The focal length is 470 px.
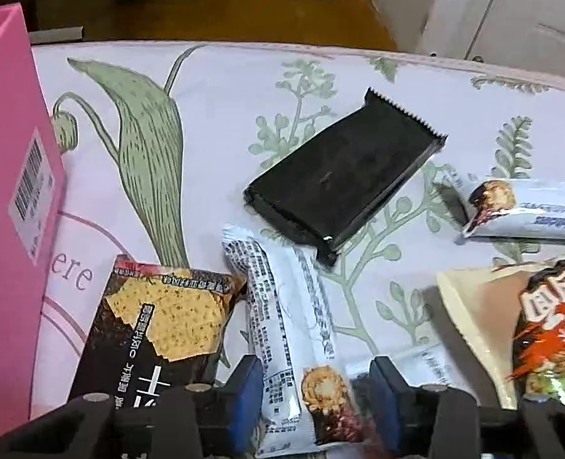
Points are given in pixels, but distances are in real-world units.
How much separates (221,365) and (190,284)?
35mm

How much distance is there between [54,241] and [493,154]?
0.897ft

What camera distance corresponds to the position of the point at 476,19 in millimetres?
1062

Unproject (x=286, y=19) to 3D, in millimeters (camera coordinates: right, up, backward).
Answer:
(6, 620, -1285)

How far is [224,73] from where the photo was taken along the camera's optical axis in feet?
1.035

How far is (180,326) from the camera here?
17.7 cm

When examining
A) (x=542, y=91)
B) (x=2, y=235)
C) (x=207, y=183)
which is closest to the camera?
(x=2, y=235)

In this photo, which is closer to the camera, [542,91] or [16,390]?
[16,390]

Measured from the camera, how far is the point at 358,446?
0.550 ft

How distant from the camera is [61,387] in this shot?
0.172 m

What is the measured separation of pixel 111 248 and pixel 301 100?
6.24 inches

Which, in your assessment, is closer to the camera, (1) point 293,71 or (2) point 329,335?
(2) point 329,335

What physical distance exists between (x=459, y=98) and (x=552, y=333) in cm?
21.6

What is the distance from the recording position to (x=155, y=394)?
6.32 inches

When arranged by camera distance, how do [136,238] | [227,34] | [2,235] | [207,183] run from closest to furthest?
[2,235], [136,238], [207,183], [227,34]

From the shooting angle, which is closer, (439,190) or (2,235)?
(2,235)

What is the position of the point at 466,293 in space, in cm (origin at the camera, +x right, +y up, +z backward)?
(8.2, -2.8, -19.8)

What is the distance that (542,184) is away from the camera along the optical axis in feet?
0.795

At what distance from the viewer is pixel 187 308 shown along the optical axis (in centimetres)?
18.2

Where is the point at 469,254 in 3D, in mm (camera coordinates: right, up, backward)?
(100, -12, -237)

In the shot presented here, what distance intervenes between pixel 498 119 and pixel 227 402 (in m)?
0.307

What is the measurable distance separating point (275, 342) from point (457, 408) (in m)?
0.081

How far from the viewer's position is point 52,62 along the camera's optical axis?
0.318 metres
